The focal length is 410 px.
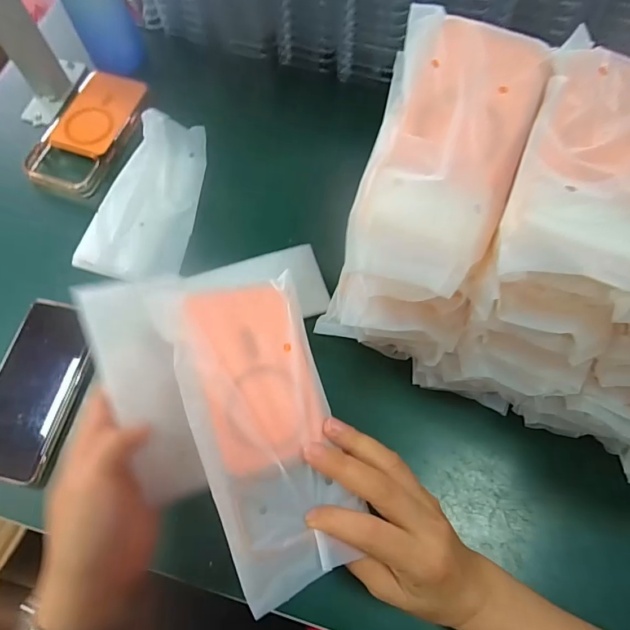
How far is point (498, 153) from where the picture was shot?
26.9cm

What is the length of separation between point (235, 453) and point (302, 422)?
0.04 m

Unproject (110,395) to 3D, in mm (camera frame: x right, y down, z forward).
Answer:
(-139, 57, 272)

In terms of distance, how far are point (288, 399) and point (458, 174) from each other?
6.60 inches

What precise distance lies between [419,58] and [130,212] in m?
0.29

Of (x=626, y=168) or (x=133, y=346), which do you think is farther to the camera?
(x=133, y=346)

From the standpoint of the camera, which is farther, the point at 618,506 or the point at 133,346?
the point at 618,506

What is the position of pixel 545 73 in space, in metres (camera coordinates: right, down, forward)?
(0.148, -0.151, 0.288)

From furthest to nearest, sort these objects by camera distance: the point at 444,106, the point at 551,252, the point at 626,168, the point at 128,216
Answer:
1. the point at 128,216
2. the point at 444,106
3. the point at 626,168
4. the point at 551,252

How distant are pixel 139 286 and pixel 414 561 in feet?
0.81

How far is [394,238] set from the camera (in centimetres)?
24.9

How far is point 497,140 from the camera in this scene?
27.2 centimetres

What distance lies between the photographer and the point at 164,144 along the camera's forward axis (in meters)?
0.45

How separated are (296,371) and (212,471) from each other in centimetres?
7.9

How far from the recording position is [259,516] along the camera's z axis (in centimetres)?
22.5

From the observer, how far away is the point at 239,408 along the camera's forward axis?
24.0 centimetres

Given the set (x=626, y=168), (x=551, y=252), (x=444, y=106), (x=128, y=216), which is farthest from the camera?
(x=128, y=216)

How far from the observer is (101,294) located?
0.911 ft

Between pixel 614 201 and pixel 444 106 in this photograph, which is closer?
pixel 614 201

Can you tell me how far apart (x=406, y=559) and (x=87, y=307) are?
25.4 centimetres

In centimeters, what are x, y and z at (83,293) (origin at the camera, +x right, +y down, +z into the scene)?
(-15.4, -1.2, 27.4)

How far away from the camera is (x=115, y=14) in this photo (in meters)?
0.51

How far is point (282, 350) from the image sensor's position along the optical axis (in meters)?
0.26
